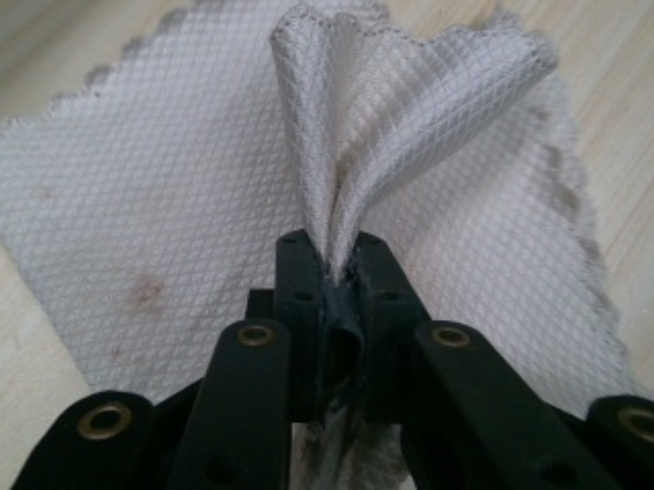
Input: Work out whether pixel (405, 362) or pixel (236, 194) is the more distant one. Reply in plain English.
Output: Pixel (236, 194), by depth.
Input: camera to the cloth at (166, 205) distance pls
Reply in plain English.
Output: It's 0.107 m away.
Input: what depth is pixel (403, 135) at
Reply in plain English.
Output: It's roughly 0.099 m from the lens.
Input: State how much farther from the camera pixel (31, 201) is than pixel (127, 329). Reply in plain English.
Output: Pixel (31, 201) sits 0.024 m further back.
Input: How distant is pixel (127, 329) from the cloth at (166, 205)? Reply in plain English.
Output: The distance is about 0.031 m.
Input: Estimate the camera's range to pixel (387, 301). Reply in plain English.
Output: Maybe 0.082 m.
